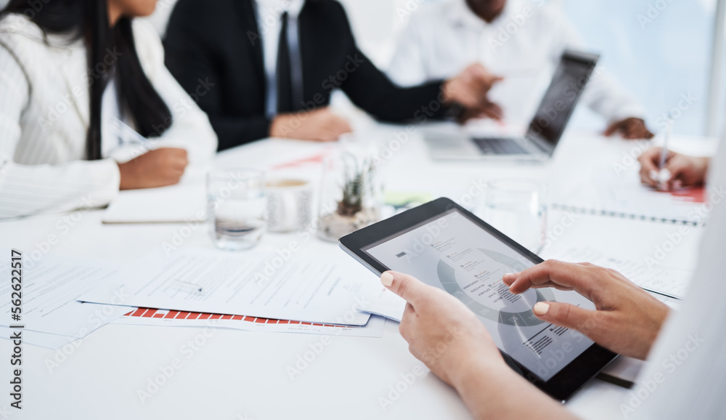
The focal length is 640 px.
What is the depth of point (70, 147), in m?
1.050
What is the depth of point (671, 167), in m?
0.934
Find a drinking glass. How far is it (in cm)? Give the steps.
Position in the image: (237, 208)
Edges: (236, 250), (237, 168)
Apparent size = √((237 − 236)² + (250 − 168)²) = 82 px
True size ≈ 9.4 cm
Distance = focal length × true size ÷ apparent size = 640 × 9.4 ÷ 82 = 73.4 cm
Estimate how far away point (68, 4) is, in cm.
98.6
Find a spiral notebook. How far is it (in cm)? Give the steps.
Position in the image: (637, 203)
Edges: (556, 200), (707, 207)
Apparent size = √((707 − 556)² + (207 − 200)²) = 151 px
True size ≈ 20.7 cm
Distance = focal length × true size ÷ apparent size = 640 × 20.7 ÷ 151 = 87.7 cm
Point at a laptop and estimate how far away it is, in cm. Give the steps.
Position in the image: (539, 124)
Edges: (437, 159), (598, 57)
Apparent size = √((598 − 437)² + (159 − 57)²) = 191 px
True size ≈ 35.6 cm
Distance = focal length × true size ÷ apparent size = 640 × 35.6 ÷ 191 = 119.3 cm
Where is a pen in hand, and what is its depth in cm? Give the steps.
Position in the image: (663, 160)
Edges: (659, 188), (669, 119)
Apparent size = √((669 − 659)² + (188 − 119)²) = 70 px
True size ≈ 10.2 cm
Distance = focal length × true size ÷ apparent size = 640 × 10.2 ÷ 70 = 93.3 cm
